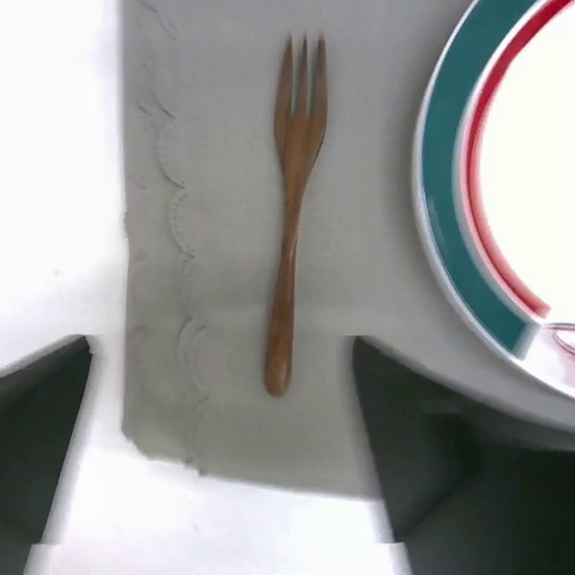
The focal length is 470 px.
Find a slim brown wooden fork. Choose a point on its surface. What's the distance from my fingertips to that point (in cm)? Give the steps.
Where the fingertips would meet: pixel (228, 345), depth ≈ 14.9 cm
Slim brown wooden fork: pixel (289, 228), depth ≈ 23.4 cm
Ahead = object depth − fingertip depth = 23.4 − 14.9 = 8.5 cm
Right of the fingertips ≈ 2.7 cm
Down from the fingertips ≈ -4.9 cm
Total distance = √(ahead² + right² + down²) = √(8.5² + 2.7² + (-4.9)²) = 10.2 cm
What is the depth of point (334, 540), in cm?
25.2
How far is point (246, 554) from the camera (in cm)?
26.4
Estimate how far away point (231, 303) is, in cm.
24.0
